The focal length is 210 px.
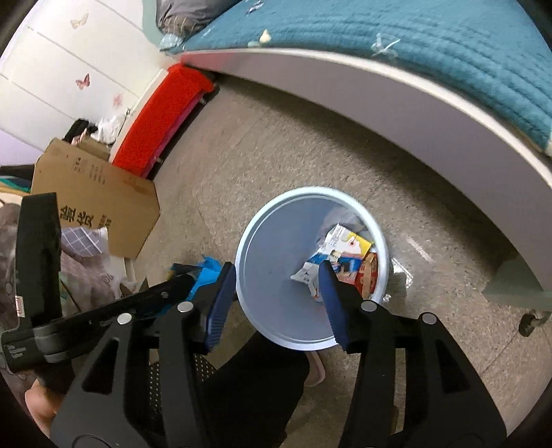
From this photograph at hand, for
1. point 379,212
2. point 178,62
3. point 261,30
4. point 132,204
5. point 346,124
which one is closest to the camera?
point 261,30

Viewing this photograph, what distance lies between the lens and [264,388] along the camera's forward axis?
0.275m

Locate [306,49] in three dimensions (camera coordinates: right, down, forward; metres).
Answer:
(0.040, -0.221, 0.224)

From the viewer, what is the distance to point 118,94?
1.043m

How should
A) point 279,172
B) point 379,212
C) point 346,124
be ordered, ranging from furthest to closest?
point 279,172 > point 346,124 > point 379,212

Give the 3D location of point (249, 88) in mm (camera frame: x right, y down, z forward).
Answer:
(-150, -674, 1013)

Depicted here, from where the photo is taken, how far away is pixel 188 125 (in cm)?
128.4

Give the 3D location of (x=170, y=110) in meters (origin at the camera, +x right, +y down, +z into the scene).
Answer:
(-0.670, -0.639, 1.104)

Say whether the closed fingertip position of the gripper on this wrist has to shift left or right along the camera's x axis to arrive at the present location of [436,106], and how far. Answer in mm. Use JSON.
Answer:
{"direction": "right", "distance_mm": 140}

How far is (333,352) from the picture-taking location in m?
0.457

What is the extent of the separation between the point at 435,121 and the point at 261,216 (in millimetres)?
297

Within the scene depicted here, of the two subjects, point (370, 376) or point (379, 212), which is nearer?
point (370, 376)

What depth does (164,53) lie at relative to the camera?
1.034m

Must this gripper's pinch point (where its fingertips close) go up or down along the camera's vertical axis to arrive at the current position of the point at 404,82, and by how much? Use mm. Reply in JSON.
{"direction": "up", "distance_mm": 156}

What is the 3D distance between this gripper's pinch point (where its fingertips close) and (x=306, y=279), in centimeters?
35.3

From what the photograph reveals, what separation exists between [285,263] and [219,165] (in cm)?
62.6

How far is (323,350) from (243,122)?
0.958 metres

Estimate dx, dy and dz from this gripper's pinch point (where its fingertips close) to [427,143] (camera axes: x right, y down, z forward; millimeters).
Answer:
(172, -116, 61)

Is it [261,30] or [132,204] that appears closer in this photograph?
[261,30]

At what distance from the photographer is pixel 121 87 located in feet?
3.359

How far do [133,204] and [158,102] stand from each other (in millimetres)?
626

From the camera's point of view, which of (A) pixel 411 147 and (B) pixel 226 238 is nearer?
(A) pixel 411 147

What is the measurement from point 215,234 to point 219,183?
0.224m

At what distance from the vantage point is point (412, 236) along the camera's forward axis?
442 mm

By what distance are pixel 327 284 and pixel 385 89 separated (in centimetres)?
20.2

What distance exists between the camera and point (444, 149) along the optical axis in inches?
6.67

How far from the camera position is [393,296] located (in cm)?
42.7
